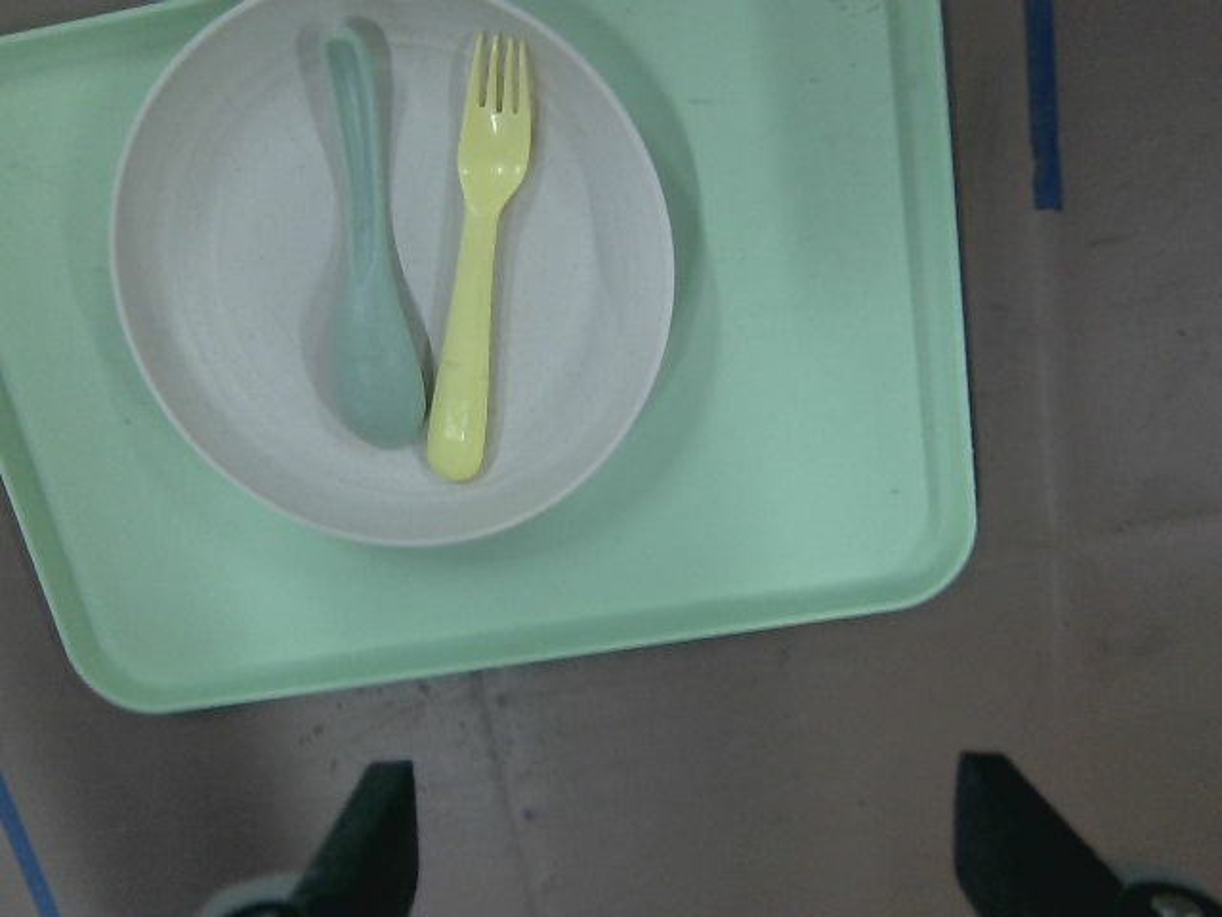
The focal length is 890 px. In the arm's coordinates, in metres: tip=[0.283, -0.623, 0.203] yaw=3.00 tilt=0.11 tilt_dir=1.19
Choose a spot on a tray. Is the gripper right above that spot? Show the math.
Tray: pixel (787, 486)
Where the gripper would land: (661, 501)
Gap right in the picture ≈ 0.050 m
Gap up in the picture ≈ 0.005 m
Picture right, in the arm's axes = (cos(yaw), sin(yaw)) = (cos(3.00), sin(3.00)) = (-0.990, 0.141)
Picture up, in the arm's axes = (-sin(yaw), cos(yaw)) = (-0.141, -0.990)
Move = gap right × picture right + gap up × picture up = 0.050 × (-0.990, 0.141) + 0.005 × (-0.141, -0.990) = (-0.050, 0.002) m
Goal = tip + move = (0.283, -0.623) + (-0.050, 0.002) = (0.233, -0.621) m
Distance to move = √((-0.050)² + 0.002²) = 0.050 m
Lined up (within 0.02 m)? 0.050 ≥ 0.02, so no
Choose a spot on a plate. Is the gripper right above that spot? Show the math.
Plate: pixel (226, 199)
Where the gripper would land: (661, 501)
Gap right in the picture ≈ -0.154 m
Gap up in the picture ≈ 0.119 m
Picture right, in the arm's axes = (cos(yaw), sin(yaw)) = (cos(3.00), sin(3.00)) = (-0.990, 0.141)
Picture up, in the arm's axes = (-sin(yaw), cos(yaw)) = (-0.141, -0.990)
Move = gap right × picture right + gap up × picture up = -0.154 × (-0.990, 0.141) + 0.119 × (-0.141, -0.990) = (0.136, -0.140) m
Goal = tip + move = (0.283, -0.623) + (0.136, -0.140) = (0.419, -0.763) m
Distance to move = √(0.136² + (-0.140)²) = 0.195 m
Lined up (within 0.02 m)? 0.195 ≥ 0.02, so no
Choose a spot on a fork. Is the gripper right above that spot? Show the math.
Fork: pixel (493, 138)
Where the gripper would land: (661, 501)
Gap right in the picture ≈ -0.056 m
Gap up in the picture ≈ 0.136 m
Picture right, in the arm's axes = (cos(yaw), sin(yaw)) = (cos(3.00), sin(3.00)) = (-0.990, 0.141)
Picture up, in the arm's axes = (-sin(yaw), cos(yaw)) = (-0.141, -0.990)
Move = gap right × picture right + gap up × picture up = -0.056 × (-0.990, 0.141) + 0.136 × (-0.141, -0.990) = (0.036, -0.143) m
Goal = tip + move = (0.283, -0.623) + (0.036, -0.143) = (0.319, -0.766) m
Distance to move = √(0.036² + (-0.143)²) = 0.147 m
Lined up (within 0.02 m)? 0.147 ≥ 0.02, so no
